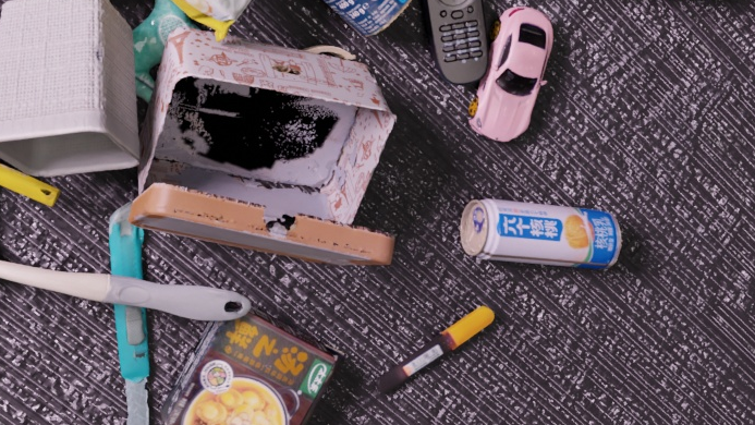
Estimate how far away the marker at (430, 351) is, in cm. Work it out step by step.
Edge pixels: (379, 389), (492, 310)
Physical size across the view ≈ 12.4 cm
Size in the image = √((492 − 379)² + (389 − 310)²) = 138 px
Focal length ≈ 1000 px
Depth = focal length × physical size / size in the image = 1000 × 12.4 / 138 = 89.9 cm
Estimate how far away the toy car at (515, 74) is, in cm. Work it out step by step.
Edge pixels: (535, 8), (491, 139)
Physical size across the view ≈ 12.3 cm
Size in the image = √((535 − 491)² + (139 − 8)²) = 138 px
Depth = focal length × physical size / size in the image = 1000 × 12.3 / 138 = 89.1 cm
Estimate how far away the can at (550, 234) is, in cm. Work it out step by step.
Edge pixels: (459, 226), (621, 241)
Physical size across the view ≈ 14.5 cm
Size in the image = √((621 − 459)² + (241 − 226)²) = 163 px
Depth = focal length × physical size / size in the image = 1000 × 14.5 / 163 = 89.0 cm
